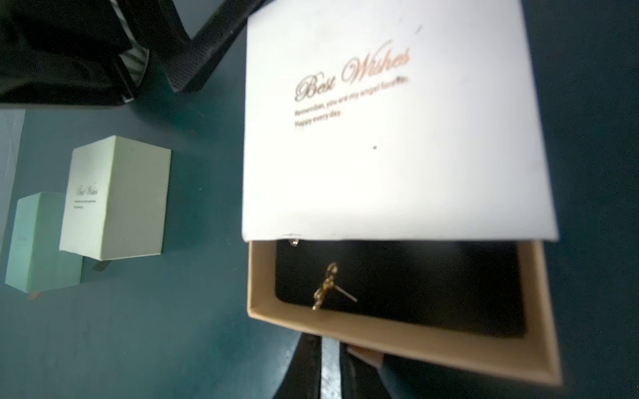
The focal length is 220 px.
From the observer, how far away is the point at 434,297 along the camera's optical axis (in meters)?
0.09

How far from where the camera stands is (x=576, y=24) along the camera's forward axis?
7.9cm

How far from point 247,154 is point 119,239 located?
0.13m

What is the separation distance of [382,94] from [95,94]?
0.12m

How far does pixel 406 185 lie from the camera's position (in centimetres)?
6.5

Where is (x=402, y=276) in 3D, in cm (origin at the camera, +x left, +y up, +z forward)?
(-3.5, -3.1, 9.6)

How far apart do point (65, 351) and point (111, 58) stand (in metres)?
0.33

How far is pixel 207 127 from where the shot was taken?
0.17m

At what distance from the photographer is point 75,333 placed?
0.804ft

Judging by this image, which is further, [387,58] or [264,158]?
[264,158]

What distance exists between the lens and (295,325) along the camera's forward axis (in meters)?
0.09

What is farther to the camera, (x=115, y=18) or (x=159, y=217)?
(x=159, y=217)

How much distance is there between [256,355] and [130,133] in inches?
9.65

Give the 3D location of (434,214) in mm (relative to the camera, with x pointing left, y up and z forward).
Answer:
(-31, -4, 61)

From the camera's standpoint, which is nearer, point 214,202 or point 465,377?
point 465,377

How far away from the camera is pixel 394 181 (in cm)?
6.7

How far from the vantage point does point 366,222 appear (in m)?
0.07

